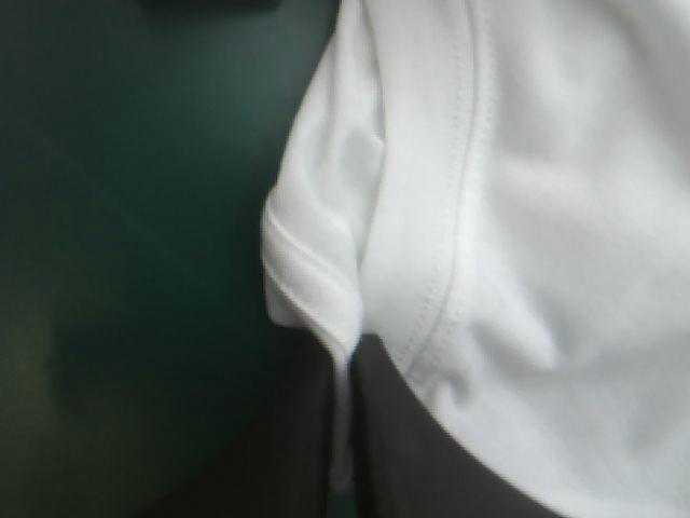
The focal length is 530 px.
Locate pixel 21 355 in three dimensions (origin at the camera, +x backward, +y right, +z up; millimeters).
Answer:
(-116, -69, -27)

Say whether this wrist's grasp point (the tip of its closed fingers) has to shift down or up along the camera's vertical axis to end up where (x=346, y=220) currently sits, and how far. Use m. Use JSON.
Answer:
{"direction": "up", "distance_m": 0.034}

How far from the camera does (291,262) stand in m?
0.11

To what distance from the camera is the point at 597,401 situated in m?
0.13

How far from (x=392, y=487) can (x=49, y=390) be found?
88 millimetres

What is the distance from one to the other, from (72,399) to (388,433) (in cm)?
7.8

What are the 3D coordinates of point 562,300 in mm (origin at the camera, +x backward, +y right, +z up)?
(-124, 51, -16)

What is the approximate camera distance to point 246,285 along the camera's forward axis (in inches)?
4.80

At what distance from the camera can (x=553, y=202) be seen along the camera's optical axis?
12.2 centimetres

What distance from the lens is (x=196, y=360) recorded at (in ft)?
0.40

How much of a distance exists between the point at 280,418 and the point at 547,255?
74mm

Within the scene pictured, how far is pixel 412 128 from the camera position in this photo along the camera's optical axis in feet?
0.38

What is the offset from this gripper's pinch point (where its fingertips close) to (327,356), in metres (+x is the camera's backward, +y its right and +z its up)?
(0.017, -0.004, 0.007)

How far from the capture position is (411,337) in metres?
0.12

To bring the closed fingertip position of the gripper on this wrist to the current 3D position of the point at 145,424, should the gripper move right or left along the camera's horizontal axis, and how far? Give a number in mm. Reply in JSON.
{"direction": "left", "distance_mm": 46}

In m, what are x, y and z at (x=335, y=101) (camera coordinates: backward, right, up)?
(-0.114, -0.001, 0.028)

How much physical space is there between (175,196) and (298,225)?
0.095ft

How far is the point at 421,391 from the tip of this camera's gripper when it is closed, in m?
0.02

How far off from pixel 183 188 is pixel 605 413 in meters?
0.11

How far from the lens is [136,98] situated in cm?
11.4

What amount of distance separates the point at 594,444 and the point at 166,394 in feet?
0.34

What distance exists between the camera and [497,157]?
0.393 feet
